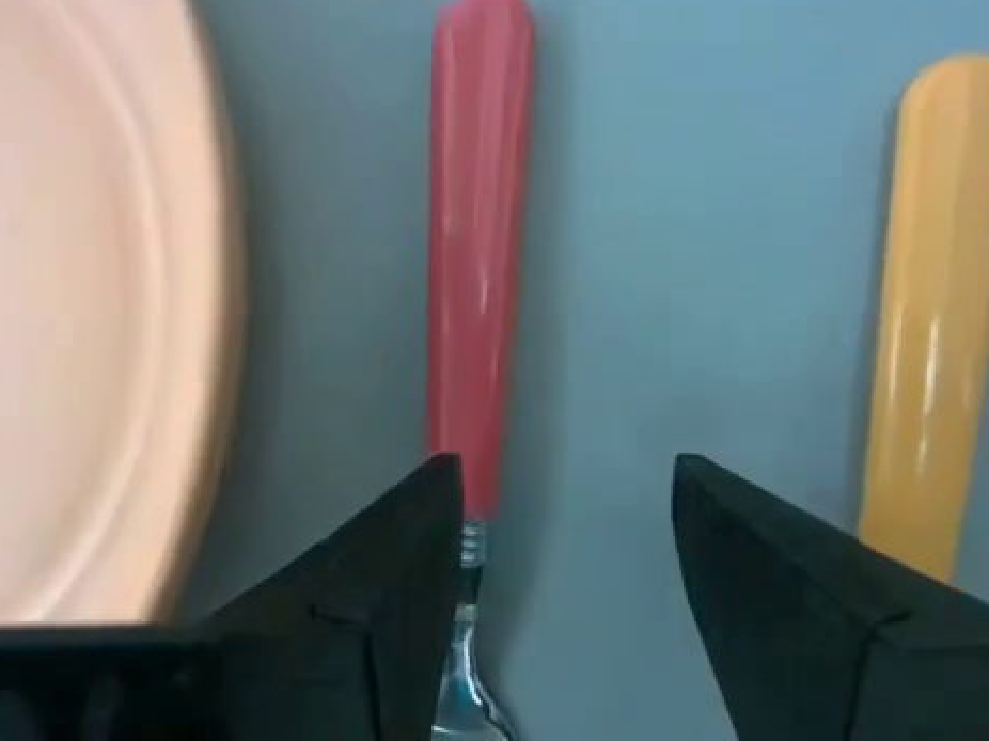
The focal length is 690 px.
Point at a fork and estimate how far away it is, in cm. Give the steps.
Location: (481, 250)
Edges: (429, 363), (510, 365)
Size in pixels = √((510 - 429)² + (365 - 363)²) = 81 px
True size ≈ 1.5 cm
Depth = focal length · true size / size in pixels = 690 · 1.5 / 81 = 12.8 cm
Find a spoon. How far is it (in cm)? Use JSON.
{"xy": [945, 312], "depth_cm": 11.7}
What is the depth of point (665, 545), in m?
0.14
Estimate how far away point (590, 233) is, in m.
0.14
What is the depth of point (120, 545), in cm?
13.6
